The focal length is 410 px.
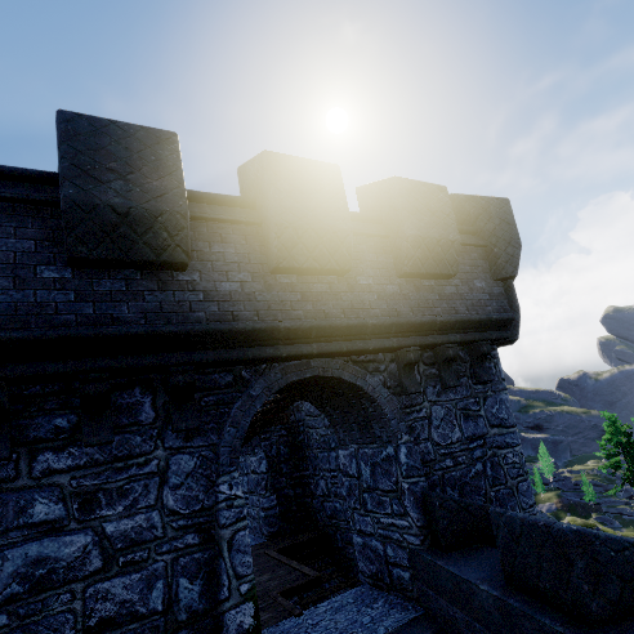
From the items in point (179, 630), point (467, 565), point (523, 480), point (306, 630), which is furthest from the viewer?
point (523, 480)

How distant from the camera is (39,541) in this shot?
4.69 meters

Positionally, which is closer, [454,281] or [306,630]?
[306,630]

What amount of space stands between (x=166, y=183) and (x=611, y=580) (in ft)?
22.0

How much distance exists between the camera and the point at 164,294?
18.6 feet

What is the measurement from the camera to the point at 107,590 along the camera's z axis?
4.78m

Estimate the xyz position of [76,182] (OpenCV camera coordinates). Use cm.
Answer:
(-274, -153, 513)

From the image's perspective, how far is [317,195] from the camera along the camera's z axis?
22.0 feet

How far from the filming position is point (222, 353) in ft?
19.1

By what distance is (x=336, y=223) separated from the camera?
22.0 feet

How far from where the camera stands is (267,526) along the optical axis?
43.0 feet

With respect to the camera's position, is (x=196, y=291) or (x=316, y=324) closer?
(x=196, y=291)

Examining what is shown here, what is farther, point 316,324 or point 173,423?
point 316,324

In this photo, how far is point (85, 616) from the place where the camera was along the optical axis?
15.2ft

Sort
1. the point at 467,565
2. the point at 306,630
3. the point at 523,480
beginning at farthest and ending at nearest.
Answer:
the point at 523,480 → the point at 306,630 → the point at 467,565

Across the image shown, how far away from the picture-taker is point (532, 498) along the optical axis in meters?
8.25

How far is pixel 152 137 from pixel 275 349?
3223 millimetres

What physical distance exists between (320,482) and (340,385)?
7174mm

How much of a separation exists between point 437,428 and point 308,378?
9.18 feet

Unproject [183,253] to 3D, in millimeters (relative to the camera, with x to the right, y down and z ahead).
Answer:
(-1720, -813, 5645)

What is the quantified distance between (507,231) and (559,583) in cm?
715

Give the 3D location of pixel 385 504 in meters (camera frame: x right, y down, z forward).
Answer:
(1.30, 3.50, 7.35)

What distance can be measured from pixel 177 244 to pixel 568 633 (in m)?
6.08
